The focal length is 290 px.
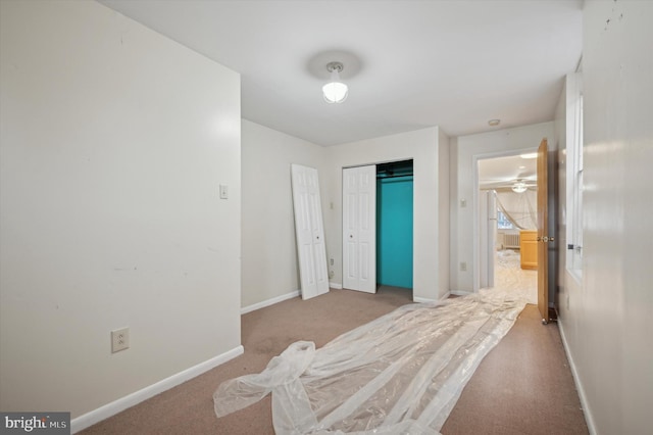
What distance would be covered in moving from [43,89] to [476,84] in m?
3.16

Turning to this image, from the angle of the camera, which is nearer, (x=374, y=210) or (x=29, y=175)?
(x=29, y=175)

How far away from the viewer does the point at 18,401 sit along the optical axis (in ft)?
4.61

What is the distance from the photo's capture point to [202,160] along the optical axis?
2211 mm

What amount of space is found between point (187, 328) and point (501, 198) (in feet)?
37.9

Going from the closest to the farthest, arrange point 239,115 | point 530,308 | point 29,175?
point 29,175 < point 239,115 < point 530,308

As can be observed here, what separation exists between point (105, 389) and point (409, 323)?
2.57 m

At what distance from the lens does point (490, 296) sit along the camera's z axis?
4105mm

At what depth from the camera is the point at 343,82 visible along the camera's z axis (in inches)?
104

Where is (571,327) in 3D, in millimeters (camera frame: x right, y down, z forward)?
(1948, 871, 2281)

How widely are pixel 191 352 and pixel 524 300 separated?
13.7ft

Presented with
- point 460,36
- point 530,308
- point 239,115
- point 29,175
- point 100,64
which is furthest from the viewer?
point 530,308

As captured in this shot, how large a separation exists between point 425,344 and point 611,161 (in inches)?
75.0

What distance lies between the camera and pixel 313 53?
2205mm

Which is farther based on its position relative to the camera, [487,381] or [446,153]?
[446,153]

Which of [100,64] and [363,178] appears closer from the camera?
[100,64]

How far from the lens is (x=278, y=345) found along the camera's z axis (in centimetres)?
262

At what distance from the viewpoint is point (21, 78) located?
1418 millimetres

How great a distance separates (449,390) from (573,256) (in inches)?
67.4

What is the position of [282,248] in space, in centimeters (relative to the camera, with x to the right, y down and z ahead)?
(-64, 45, 414)

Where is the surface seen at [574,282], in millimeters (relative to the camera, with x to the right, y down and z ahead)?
(1883, 491, 2178)

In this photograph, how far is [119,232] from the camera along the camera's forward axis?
5.77 feet

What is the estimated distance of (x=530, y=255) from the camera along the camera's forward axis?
21.7ft
